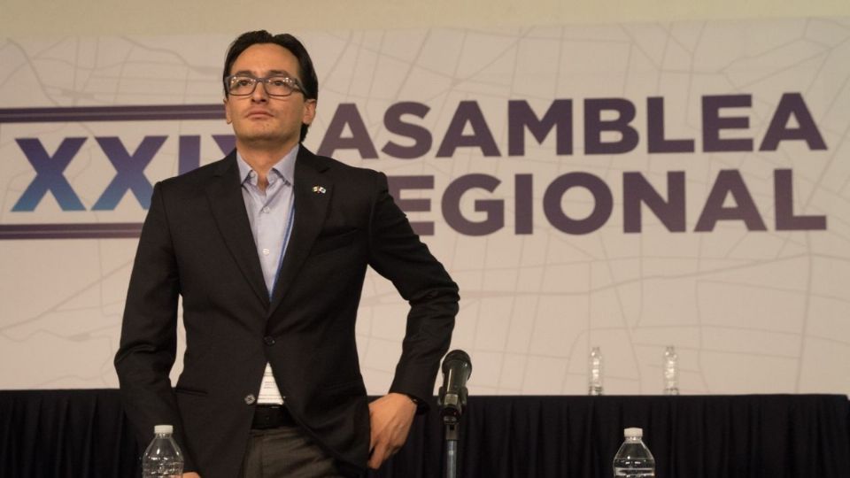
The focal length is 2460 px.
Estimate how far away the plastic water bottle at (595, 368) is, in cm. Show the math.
Edges: (595, 346), (595, 395)
Real span across the view ≈ 23.8 cm
Apparent span = 395 − 346 = 49 px
Distance from the camera = focal length × real span / apparent span = 2460 × 23.8 / 49 = 1194.9 cm
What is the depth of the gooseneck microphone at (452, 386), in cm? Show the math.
Edges: (457, 349), (450, 423)
Real span across the view ≈ 13.9 cm
Apparent span = √((457 − 450)² + (423 − 349)²) = 74 px
Distance from the camera = focal length × real span / apparent span = 2460 × 13.9 / 74 = 462.1 cm
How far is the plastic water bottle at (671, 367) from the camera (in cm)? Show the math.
Edges: (671, 346), (671, 395)
Real span across the view ≈ 23.6 cm
Apparent span = 395 − 346 = 49 px
Distance from the camera = focal length × real span / apparent span = 2460 × 23.6 / 49 = 1184.8 cm
